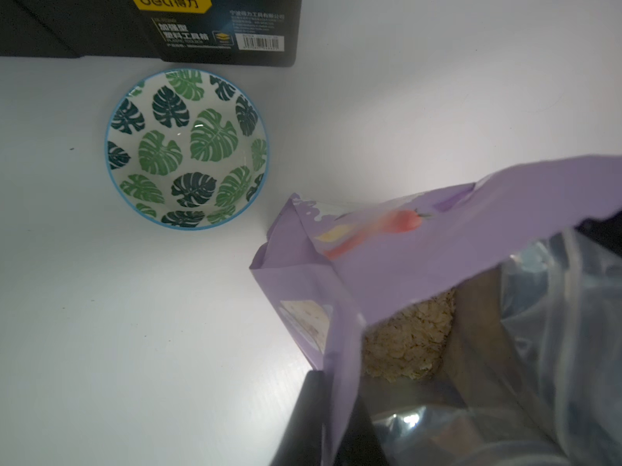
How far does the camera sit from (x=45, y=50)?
24.4 cm

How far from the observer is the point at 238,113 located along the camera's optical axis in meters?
0.237

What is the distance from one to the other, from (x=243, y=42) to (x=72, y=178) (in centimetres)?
19.7

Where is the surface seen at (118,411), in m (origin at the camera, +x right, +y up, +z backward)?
(-0.176, -0.154, -0.252)

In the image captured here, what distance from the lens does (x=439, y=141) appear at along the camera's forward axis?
0.968ft

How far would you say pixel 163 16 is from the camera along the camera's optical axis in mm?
210

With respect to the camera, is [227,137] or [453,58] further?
[453,58]

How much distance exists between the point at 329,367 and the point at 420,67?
13.01 inches

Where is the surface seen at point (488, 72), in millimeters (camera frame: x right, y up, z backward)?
(218, 185, -305)

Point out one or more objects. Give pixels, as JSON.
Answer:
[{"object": "pouch", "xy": [439, 250]}]

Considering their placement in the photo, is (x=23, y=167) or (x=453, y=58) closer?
(x=23, y=167)

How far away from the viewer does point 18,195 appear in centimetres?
25.2

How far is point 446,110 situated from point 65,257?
0.416 m

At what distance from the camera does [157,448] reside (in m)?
0.254

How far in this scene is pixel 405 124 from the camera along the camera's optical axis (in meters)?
0.292

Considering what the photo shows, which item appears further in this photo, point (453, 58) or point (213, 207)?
point (453, 58)

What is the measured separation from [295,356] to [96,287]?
197 mm

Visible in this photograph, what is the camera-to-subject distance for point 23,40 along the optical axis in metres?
0.230
